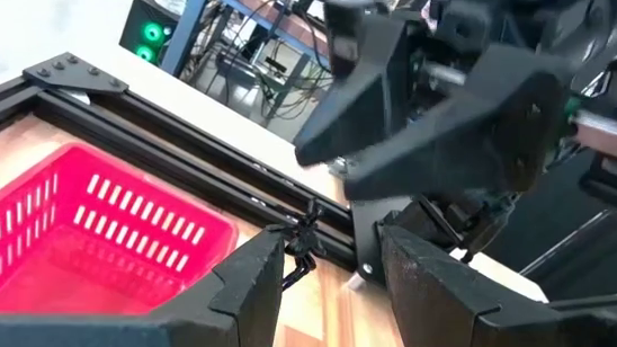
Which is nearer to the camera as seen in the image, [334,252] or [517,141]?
[517,141]

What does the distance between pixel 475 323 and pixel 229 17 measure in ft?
8.105

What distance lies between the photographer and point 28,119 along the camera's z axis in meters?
0.280

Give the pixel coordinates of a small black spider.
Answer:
[302, 243]

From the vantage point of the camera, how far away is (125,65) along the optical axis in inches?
16.31

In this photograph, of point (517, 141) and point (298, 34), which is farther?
point (298, 34)

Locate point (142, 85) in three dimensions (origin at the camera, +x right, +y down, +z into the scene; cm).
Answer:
(-18.5, -9.8, 40.4)

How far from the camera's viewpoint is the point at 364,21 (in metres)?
0.180

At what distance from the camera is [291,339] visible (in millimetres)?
264

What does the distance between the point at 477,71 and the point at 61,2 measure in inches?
105.87

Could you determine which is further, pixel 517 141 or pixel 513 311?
pixel 517 141

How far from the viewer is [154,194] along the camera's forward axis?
0.225 m

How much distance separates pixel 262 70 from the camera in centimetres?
237.1

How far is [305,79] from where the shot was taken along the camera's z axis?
2475mm

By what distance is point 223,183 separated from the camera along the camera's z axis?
0.331 metres

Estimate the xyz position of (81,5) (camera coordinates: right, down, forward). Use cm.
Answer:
(-140.6, -104.3, 224.2)

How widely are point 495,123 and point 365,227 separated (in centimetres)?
26.5

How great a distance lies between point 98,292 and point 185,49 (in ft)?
3.936
